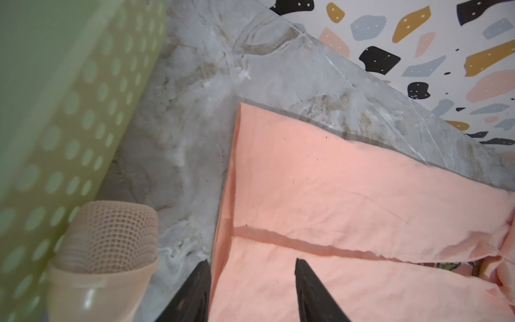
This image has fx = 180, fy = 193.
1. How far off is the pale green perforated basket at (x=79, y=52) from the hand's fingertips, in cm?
Approx. 11.3 cm
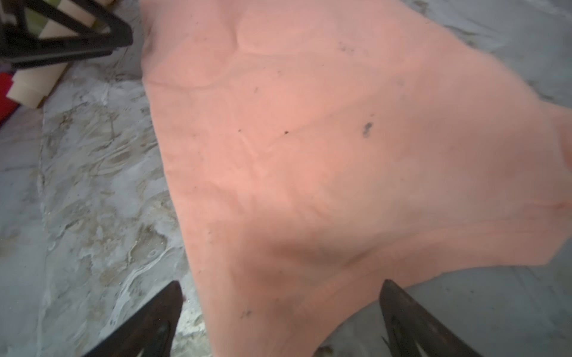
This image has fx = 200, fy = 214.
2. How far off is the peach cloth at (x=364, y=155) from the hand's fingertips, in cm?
Approx. 10.9 cm
